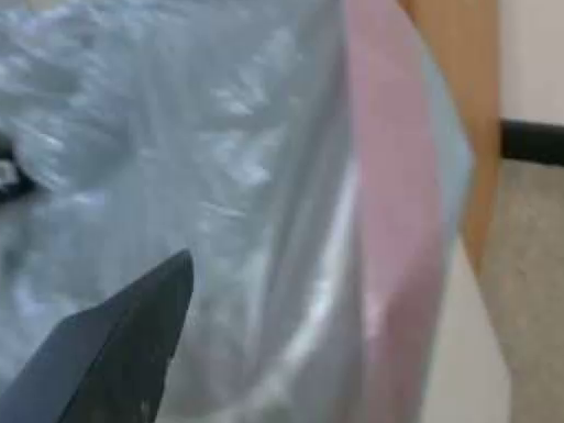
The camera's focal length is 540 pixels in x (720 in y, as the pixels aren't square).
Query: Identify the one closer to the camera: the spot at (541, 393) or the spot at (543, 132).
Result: the spot at (541, 393)
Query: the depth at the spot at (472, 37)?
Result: around 22.3 inches
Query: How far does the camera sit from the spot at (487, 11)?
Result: around 24.5 inches
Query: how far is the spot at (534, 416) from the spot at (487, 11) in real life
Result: around 14.2 inches
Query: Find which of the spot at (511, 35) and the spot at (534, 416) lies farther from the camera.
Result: the spot at (511, 35)
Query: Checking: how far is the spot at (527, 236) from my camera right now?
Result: around 26.7 inches
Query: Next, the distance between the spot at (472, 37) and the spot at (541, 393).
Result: around 12.1 inches
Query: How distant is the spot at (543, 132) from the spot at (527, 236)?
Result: around 5.5 inches
